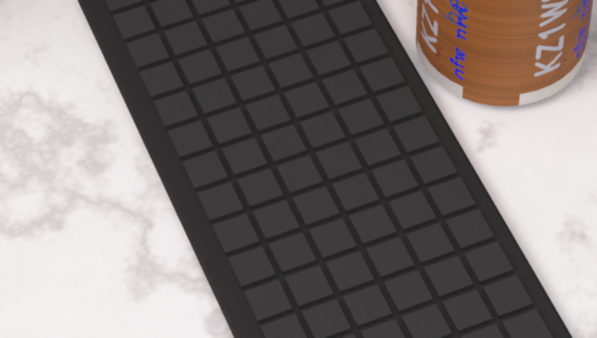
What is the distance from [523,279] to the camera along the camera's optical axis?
2.921 feet

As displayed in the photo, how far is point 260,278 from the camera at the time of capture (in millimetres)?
890

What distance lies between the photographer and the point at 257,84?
95.5 centimetres

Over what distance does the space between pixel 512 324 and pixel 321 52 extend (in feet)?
0.563

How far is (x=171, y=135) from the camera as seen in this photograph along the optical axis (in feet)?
3.078

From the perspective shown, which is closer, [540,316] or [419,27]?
[540,316]

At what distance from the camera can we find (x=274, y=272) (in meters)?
0.896

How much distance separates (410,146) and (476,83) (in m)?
0.046

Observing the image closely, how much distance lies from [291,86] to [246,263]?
0.102 metres

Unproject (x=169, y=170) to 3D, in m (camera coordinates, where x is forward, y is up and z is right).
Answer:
(0.930, -0.001, -0.058)

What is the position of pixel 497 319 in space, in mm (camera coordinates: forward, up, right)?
(879, -64, 84)

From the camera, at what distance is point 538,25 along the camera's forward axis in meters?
0.915

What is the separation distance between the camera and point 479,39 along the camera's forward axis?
36.39 inches

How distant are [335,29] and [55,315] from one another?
0.639 ft

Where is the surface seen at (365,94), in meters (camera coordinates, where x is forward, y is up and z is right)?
(0.950, 0.034, 0.031)

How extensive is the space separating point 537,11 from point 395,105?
0.270 ft

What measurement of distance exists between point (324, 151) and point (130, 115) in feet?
0.323

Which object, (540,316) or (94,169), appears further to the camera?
(94,169)

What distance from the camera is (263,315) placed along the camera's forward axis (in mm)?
879

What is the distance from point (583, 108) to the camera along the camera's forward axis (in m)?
0.964
